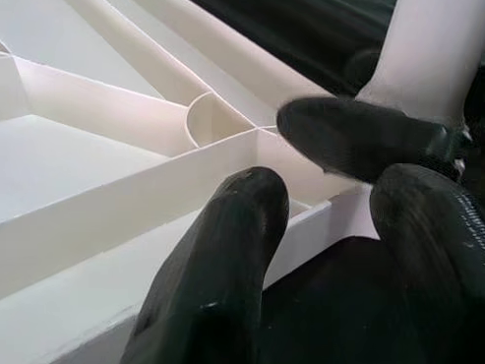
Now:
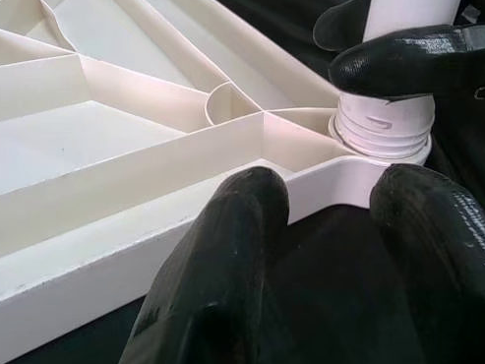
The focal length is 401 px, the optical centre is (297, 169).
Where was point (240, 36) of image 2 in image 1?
[216, 38]
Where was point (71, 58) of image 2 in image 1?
[3, 61]
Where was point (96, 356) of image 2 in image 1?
out of view
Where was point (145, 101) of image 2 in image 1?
[104, 116]
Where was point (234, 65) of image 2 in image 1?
[209, 71]
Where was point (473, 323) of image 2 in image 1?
on the gripper
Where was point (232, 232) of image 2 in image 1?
on the gripper
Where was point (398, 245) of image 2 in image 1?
on the gripper
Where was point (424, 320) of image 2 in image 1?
on the gripper
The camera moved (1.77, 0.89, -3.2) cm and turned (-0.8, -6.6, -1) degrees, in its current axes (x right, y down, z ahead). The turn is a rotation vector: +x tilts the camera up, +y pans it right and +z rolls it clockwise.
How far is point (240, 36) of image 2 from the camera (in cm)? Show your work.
Match in image 1: (216, 38)
Lens distortion: small
Without the rotation = (216, 38) rotated by (0.8, 6.6, 1) degrees = (265, 33)
Disparity in x = 265 - 240 = 25 px
Pixels from centre = 265 - 297 = -32 px
Depth = (focal length * move right - pixels from centre * move ahead) / disparity = (401 * 1.77 - (-32) * (-3.2)) / 25 = (709.77 - 102.4) / 25 = 607.37 / 25 = 24.3 cm
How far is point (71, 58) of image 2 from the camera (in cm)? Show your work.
Match in image 1: (3, 61)
Lens distortion: too large to triangulate
Depth ≈ 18.4 cm
